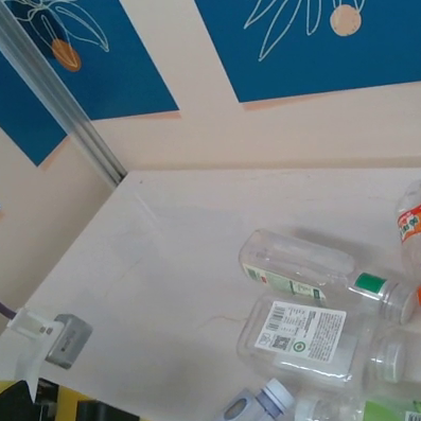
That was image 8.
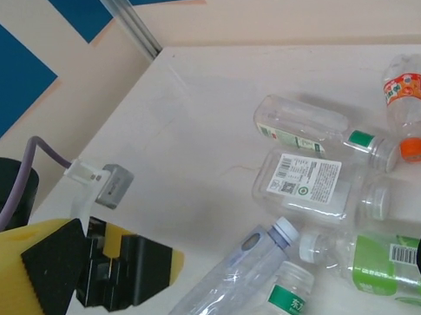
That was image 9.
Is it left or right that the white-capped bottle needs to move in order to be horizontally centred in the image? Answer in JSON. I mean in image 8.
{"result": "left"}
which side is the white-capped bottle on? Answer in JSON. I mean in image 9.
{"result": "right"}
